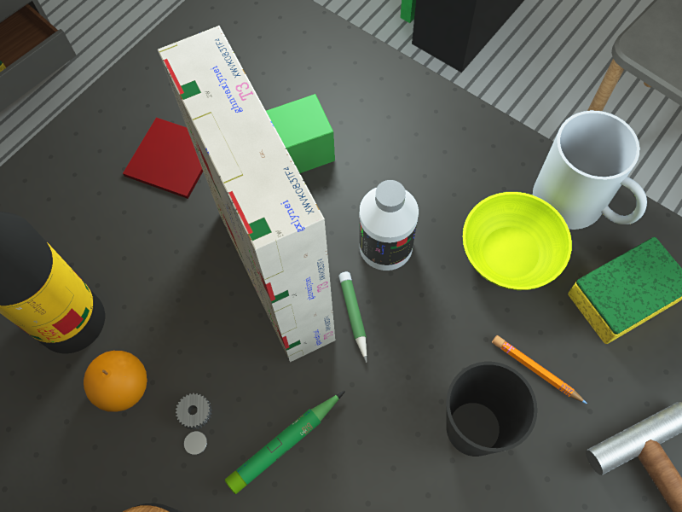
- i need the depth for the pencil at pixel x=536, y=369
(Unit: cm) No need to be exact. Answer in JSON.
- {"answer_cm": 75}
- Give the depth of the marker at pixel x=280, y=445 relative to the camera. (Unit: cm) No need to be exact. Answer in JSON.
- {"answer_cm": 71}
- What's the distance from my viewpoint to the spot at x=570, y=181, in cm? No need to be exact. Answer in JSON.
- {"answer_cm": 75}
